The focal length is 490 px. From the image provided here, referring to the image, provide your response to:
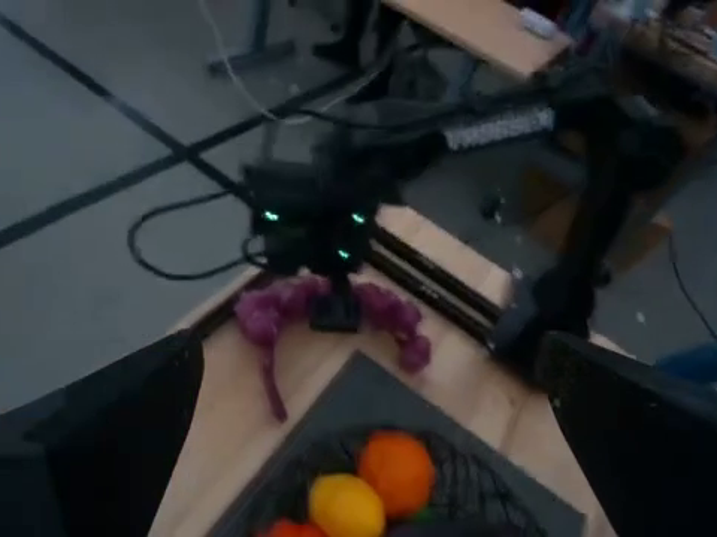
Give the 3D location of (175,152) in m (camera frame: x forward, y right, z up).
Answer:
(2.119, -0.817, 0.515)

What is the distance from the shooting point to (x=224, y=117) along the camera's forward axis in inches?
95.40

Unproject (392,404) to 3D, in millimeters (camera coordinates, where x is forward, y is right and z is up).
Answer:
(632, 43, -178)

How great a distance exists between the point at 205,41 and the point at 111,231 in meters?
1.684

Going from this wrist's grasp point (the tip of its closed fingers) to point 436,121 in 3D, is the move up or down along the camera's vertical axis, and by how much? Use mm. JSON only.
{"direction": "up", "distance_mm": 148}

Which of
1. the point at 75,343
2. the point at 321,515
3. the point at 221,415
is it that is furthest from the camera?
the point at 75,343

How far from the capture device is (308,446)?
1.836 ft

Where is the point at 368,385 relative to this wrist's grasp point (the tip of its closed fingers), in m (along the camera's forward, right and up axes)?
(0.530, 0.007, -0.135)

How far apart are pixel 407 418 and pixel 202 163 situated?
5.936 feet

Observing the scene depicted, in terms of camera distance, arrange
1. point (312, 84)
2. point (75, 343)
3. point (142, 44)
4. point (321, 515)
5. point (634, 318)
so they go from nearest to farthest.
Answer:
point (321, 515), point (75, 343), point (634, 318), point (142, 44), point (312, 84)

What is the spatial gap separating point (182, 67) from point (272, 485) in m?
2.626

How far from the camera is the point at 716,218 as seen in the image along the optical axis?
10.846ft

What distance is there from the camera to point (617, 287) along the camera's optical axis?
2.457 metres

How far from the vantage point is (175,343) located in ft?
0.310

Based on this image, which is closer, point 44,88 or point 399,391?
point 399,391

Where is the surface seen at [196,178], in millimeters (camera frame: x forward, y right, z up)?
(2055, -700, 389)

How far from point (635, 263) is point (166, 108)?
2483mm

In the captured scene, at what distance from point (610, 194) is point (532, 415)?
34.3 cm

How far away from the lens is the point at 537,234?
8.288 ft

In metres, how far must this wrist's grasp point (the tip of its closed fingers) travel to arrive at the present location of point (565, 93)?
0.404

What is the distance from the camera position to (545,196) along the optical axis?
8.100ft

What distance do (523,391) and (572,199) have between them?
6.112ft

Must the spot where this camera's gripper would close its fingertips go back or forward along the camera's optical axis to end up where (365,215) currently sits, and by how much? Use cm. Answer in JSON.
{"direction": "forward", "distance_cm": 36.5}

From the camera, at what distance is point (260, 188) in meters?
0.446

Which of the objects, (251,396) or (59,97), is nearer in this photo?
(251,396)

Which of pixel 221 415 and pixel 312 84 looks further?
pixel 312 84

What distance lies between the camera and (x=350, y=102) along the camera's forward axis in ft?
9.525
